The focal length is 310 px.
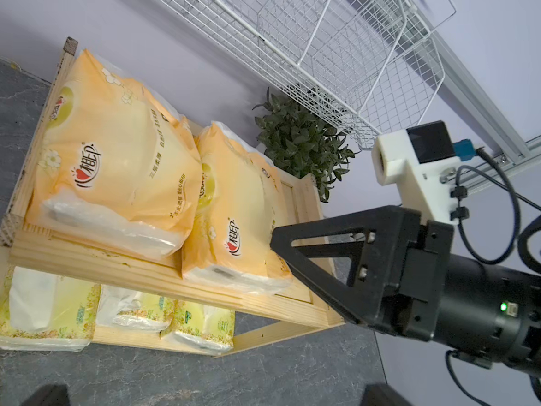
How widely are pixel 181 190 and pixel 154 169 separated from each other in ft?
0.08

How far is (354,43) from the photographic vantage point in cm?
53.6

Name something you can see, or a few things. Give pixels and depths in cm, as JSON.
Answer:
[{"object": "pale wooden shelf", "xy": [98, 262], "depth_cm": 19.0}]

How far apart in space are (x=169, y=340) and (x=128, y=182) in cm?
27.5

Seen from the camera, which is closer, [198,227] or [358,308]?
[358,308]

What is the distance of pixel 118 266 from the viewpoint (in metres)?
0.20

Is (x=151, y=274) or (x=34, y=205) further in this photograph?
(x=151, y=274)

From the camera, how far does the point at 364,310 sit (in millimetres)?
183

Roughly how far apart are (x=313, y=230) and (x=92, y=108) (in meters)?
0.16

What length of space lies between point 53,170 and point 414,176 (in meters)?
0.23

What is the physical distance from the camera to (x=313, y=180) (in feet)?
1.39

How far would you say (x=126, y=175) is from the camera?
18.6 centimetres

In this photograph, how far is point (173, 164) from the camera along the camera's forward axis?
0.704 ft

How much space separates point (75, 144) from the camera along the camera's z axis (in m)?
0.17

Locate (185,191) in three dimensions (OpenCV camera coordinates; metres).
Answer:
(-0.062, -0.008, 0.217)

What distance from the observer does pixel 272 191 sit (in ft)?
0.97

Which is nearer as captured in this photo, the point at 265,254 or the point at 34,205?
the point at 34,205

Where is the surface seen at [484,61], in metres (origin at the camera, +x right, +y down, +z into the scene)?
(0.335, -0.211, 0.599)
